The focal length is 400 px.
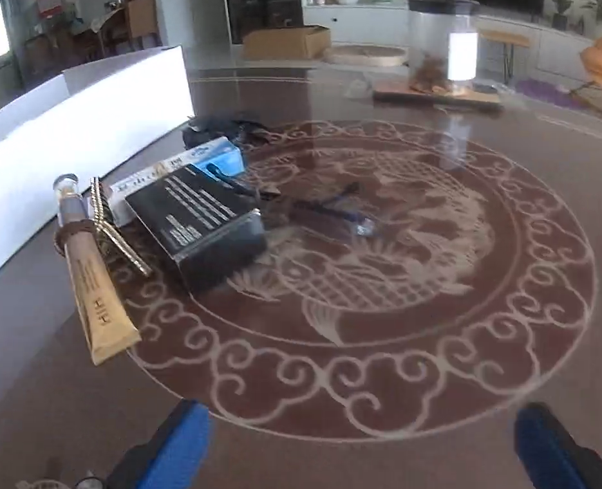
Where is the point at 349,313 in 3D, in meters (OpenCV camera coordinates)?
(0.027, 0.039, 0.220)

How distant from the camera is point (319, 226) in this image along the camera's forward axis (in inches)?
11.28

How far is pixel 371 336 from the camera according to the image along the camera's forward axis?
20.6cm

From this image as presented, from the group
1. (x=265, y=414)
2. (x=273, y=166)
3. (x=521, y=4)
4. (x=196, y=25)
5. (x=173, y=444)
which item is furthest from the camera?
(x=196, y=25)

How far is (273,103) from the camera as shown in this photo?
1.697 feet

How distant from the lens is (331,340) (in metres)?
0.207

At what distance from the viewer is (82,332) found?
0.238 meters

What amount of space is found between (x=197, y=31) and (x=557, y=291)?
4985 mm

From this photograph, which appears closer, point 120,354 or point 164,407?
point 164,407

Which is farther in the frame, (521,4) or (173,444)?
(521,4)

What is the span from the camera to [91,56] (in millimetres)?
3750

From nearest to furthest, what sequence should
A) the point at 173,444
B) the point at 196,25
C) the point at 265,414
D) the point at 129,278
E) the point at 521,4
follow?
the point at 173,444 → the point at 265,414 → the point at 129,278 → the point at 521,4 → the point at 196,25

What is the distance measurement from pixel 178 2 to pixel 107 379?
490.8 centimetres

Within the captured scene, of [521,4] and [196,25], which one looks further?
[196,25]

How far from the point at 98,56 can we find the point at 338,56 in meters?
2.951

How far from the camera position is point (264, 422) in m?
0.175

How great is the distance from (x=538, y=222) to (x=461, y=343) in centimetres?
13.8

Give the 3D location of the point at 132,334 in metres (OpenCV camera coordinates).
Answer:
(-0.102, 0.050, 0.218)

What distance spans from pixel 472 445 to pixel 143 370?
18.0cm

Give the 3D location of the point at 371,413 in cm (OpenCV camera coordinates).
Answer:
(3.2, 7.8, 17.1)

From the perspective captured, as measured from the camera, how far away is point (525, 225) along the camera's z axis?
0.859 feet

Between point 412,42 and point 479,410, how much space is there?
1.474ft

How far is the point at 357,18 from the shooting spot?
2.677 metres
